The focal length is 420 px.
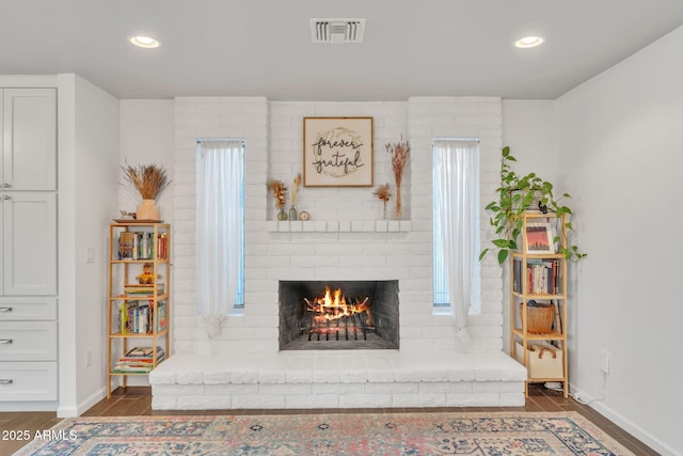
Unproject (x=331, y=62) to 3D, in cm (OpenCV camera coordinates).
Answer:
(-7, -109, 279)

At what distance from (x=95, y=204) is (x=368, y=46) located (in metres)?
2.39

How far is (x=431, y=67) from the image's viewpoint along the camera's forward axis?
114 inches

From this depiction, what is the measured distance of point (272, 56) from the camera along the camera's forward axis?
2.71 m

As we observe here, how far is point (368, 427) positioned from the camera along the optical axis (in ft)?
9.21

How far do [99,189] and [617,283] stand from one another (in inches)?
152

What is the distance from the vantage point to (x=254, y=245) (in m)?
3.53

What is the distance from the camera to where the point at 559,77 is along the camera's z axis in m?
3.10

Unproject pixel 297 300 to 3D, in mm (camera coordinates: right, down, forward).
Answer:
(-397, 650, 3797)

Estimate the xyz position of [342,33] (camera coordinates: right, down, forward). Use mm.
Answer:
(3, -1089, 2375)

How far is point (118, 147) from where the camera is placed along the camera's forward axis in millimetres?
3619

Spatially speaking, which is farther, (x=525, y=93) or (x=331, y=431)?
(x=525, y=93)

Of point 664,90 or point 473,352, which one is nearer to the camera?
point 664,90

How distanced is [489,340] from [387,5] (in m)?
2.67

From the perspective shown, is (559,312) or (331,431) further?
(559,312)

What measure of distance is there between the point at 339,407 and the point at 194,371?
110 cm

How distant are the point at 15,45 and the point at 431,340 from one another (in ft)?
11.5

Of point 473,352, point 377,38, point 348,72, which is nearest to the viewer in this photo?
point 377,38

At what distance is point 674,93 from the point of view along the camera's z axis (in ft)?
7.91

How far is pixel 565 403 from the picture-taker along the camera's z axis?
3195 millimetres

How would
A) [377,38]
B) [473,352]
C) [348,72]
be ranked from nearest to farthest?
[377,38] < [348,72] < [473,352]

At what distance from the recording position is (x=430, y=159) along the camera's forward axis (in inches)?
139

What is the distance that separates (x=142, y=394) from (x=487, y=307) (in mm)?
2906
